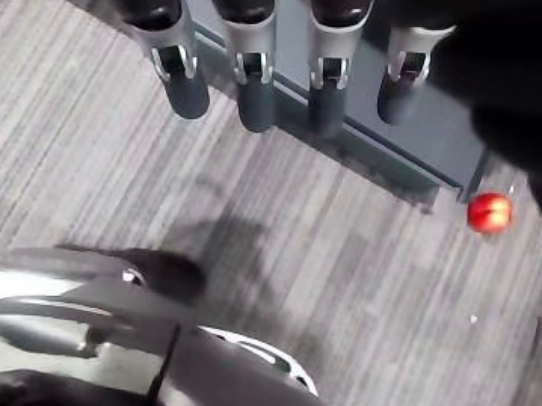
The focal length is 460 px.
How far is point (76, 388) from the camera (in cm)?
12.7
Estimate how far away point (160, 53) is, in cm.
12.8
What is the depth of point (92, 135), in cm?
54.6
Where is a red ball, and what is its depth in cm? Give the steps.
Location: (491, 209)
Endpoints: (489, 193), (489, 233)
Apparent size = 233 - 193 = 40 px
True size ≈ 5.3 cm
Depth = focal length · true size / apparent size = 460 · 5.3 / 40 = 61.0 cm
